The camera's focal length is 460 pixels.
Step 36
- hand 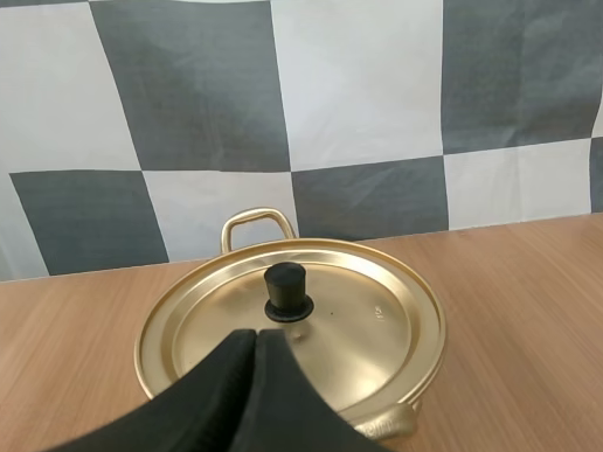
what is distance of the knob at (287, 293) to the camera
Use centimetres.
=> Looks like 24.7 centimetres.
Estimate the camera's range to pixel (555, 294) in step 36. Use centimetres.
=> Looks like 39.4 centimetres.
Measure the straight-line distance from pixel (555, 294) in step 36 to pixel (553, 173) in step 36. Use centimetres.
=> Close to 14.4 centimetres.
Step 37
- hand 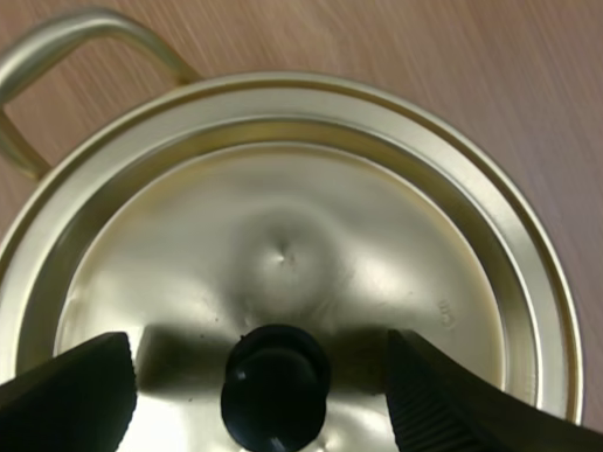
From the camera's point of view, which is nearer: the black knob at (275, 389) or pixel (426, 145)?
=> The black knob at (275, 389), it seems.
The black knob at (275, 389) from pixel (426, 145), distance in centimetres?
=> About 8.3 centimetres.
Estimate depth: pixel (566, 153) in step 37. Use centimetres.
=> It's roughly 23.4 centimetres from the lens.
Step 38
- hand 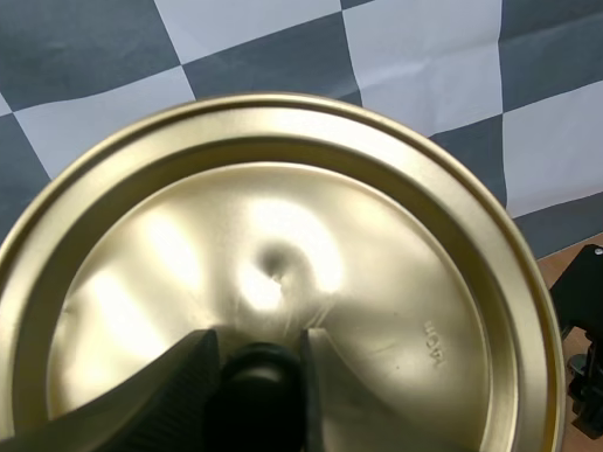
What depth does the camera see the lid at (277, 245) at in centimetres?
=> Maybe 15.5 centimetres.
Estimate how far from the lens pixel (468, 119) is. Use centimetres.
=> Roughly 51.9 centimetres from the viewpoint.
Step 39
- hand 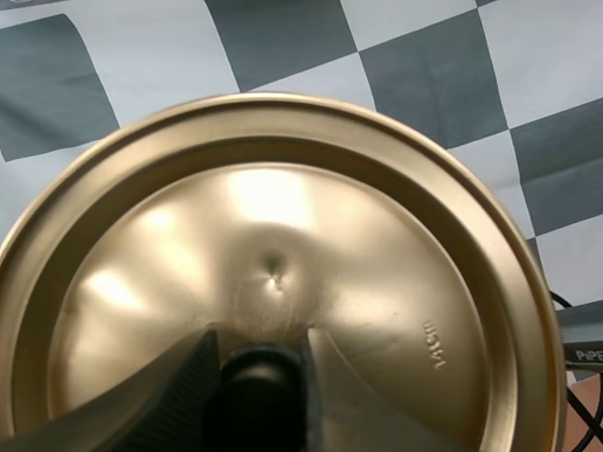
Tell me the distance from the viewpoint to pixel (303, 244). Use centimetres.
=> Around 15.2 centimetres.
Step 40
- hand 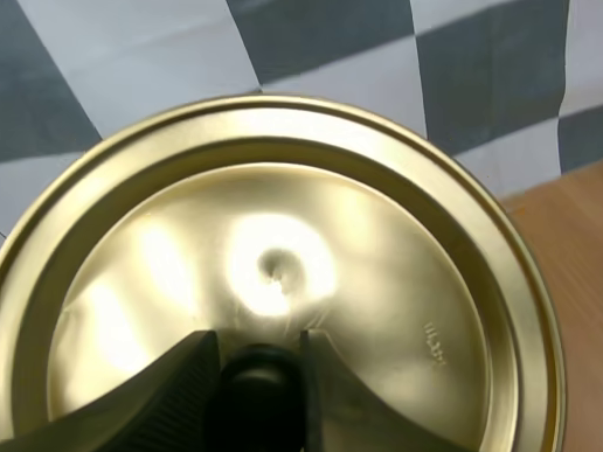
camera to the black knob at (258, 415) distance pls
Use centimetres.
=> 11.5 centimetres, roughly.
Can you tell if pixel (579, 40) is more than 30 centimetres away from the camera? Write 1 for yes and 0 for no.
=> 1
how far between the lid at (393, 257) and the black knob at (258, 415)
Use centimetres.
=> That's roughly 7.1 centimetres.
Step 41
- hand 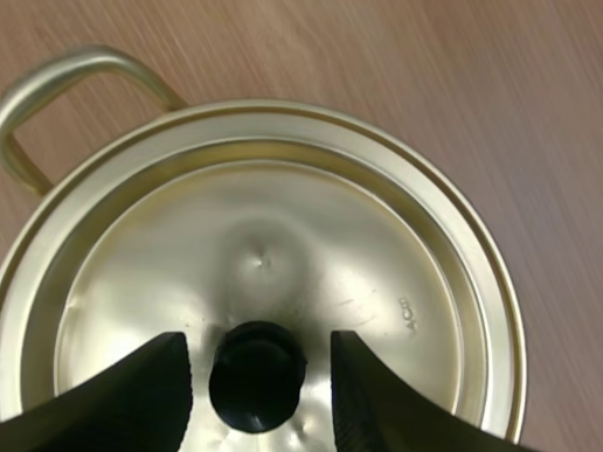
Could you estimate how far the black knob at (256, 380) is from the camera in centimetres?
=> About 12.3 centimetres from the camera.
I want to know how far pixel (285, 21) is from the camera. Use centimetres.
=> The depth is 26.6 centimetres.
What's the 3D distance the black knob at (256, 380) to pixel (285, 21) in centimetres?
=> Close to 21.5 centimetres.
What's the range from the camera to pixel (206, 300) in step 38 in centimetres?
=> Maybe 15.1 centimetres.
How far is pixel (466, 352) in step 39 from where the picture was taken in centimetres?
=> About 15.0 centimetres from the camera.
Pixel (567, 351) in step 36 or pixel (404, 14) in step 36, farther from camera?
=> Pixel (404, 14) in step 36 is further away.
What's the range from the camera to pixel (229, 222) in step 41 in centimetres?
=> 14.9 centimetres from the camera.
